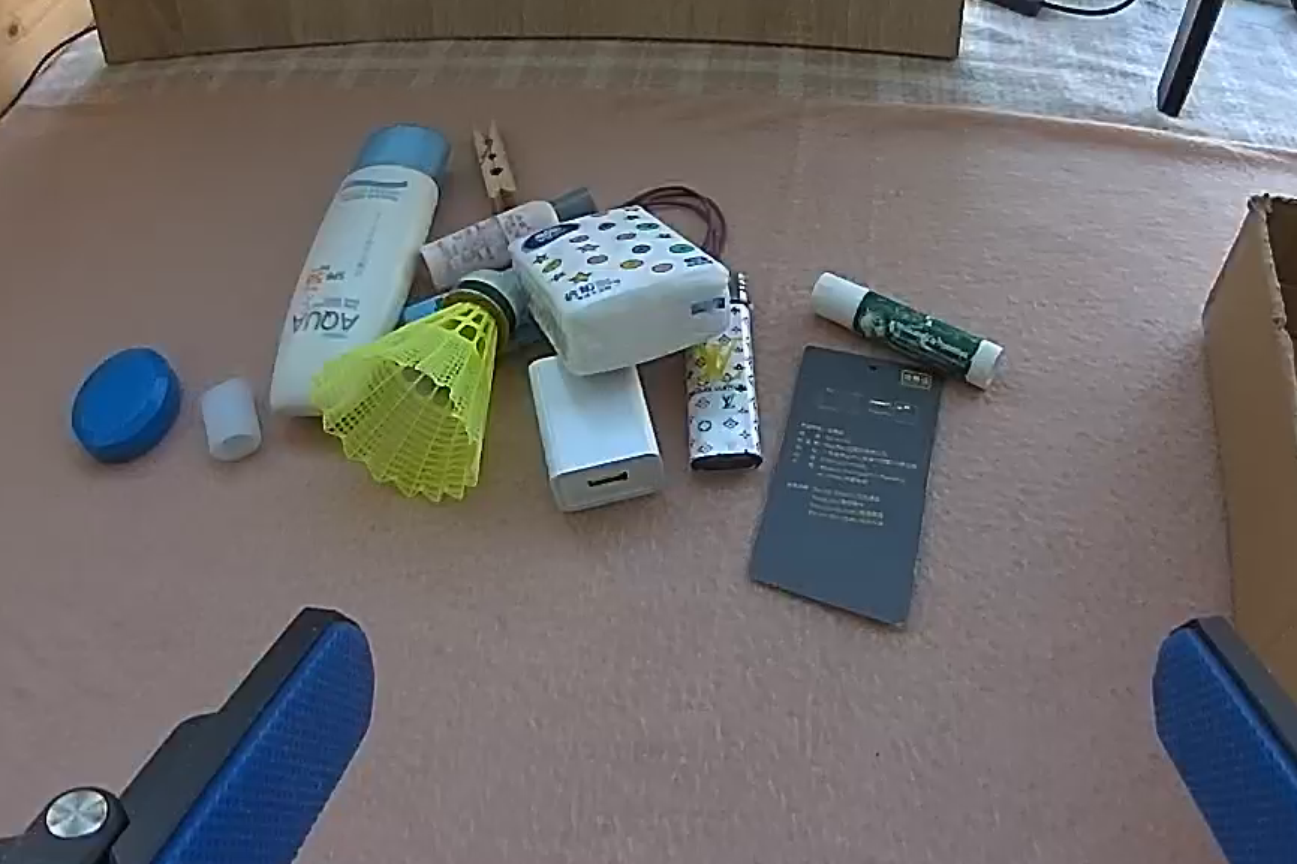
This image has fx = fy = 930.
Input: Suppose the image is cut down the middle and the two halves trade places. Would the white sunscreen bottle at <352, 273> then sit in the right-hand half?
A. no
B. yes
Output: B.
Input: Is the x-value of the yellow shuttlecock larger than that of the dark card at <854, 490> in the image?
A. yes
B. no
Output: B.
Input: If the image is rotated 180 degrees, which side of the wooden clothespin does the dark card at <854, 490> end up on: left or right?
A. right
B. left
Output: B.
Input: If you stood behind the camera looking the way it points, which hand would be on the side of the round blue lid: right or left?
A. left
B. right
Output: A.
Input: If someone named the wrong side of the patterned lighter for the wooden clothespin from the camera's view, which side would the error say: left or right?
A. left
B. right
Output: B.
Input: Could the gripper sweep through the whole left half of the photo and hit the round blue lid?
A. yes
B. no
Output: A.
